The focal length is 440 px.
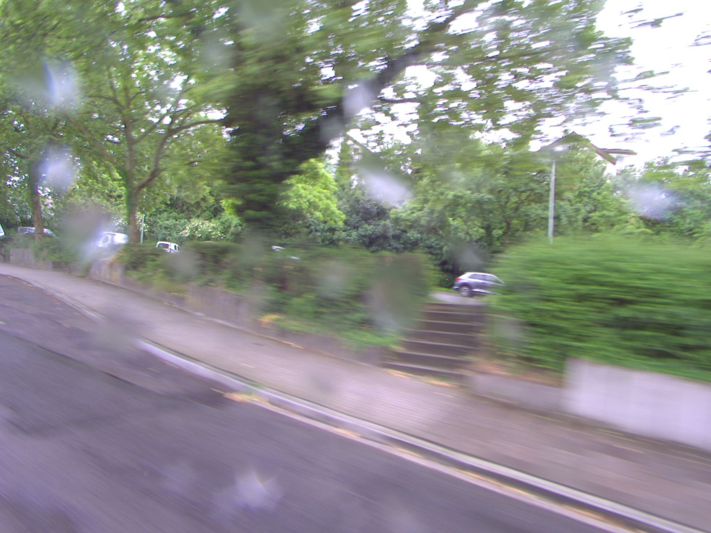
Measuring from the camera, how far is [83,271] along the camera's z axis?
17189mm

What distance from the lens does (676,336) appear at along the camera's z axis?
544cm

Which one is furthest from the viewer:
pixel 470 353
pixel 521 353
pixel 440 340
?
pixel 440 340

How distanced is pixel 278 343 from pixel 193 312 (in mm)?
3470

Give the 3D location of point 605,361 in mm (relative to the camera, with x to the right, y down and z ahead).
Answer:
(3101, 1145, 5448)

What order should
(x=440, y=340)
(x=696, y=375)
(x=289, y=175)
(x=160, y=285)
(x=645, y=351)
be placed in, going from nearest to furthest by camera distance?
(x=696, y=375), (x=645, y=351), (x=440, y=340), (x=289, y=175), (x=160, y=285)

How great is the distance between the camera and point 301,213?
3603cm

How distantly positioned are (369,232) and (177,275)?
112 feet

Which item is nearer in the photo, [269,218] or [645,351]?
[645,351]

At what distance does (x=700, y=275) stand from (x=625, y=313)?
2.97ft

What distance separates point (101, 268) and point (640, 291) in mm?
16858

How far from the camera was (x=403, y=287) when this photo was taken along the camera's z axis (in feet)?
29.4

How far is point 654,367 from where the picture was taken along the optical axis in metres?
5.31

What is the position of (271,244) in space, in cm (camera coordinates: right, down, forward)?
(-201, -49, 1051)

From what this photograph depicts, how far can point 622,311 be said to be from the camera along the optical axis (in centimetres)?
553

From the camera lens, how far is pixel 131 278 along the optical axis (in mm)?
14289

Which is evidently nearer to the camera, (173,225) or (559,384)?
(559,384)

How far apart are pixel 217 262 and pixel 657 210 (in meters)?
46.7

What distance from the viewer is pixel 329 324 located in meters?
7.90

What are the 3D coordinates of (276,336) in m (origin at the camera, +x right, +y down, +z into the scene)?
(-1.51, 1.28, 8.33)

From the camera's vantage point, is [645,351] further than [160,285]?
No

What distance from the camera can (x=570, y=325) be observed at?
577cm

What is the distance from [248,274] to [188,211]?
51322 millimetres
